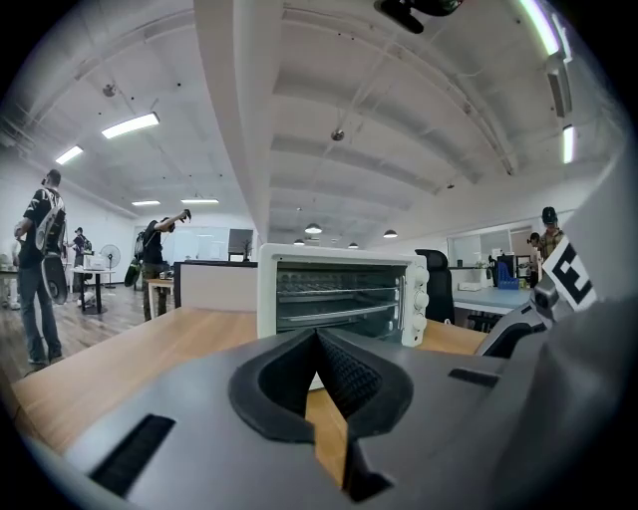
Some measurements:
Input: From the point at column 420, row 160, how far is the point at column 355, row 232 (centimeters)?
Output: 438.2cm
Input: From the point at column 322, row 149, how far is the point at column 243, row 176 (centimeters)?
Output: 237.8cm
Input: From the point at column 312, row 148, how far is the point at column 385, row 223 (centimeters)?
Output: 497.8cm
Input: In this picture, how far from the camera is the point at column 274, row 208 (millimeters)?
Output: 5656mm
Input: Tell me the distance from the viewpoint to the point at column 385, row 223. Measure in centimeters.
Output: 665.7cm
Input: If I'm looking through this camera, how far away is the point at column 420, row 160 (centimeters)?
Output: 307.5cm
